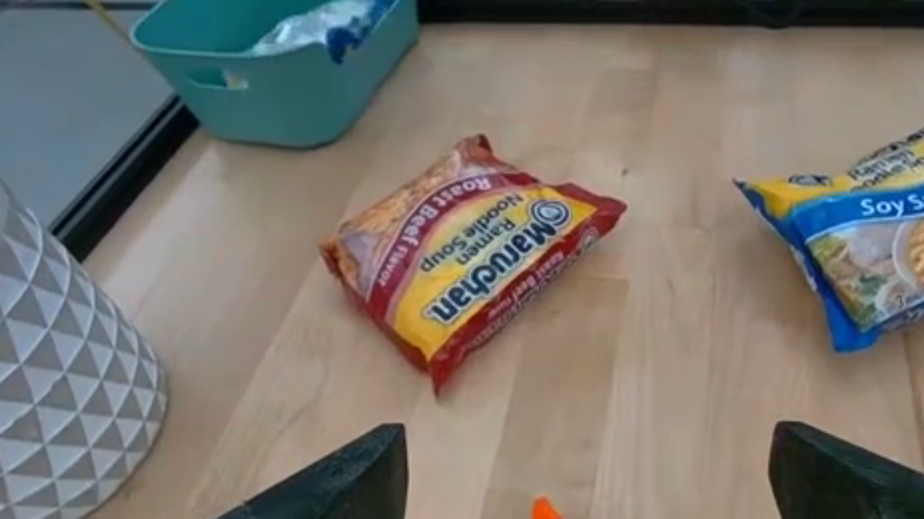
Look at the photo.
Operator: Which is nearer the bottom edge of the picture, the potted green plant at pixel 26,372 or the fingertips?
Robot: The fingertips.
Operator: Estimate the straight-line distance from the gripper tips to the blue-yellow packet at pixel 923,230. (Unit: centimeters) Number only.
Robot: 27.0
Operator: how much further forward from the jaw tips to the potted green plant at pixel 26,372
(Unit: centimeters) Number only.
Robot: 13.1
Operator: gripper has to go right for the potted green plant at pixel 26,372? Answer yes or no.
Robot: No.
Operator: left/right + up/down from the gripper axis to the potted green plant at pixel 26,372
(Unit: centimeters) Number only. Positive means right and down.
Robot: [-20.7, 3.8]
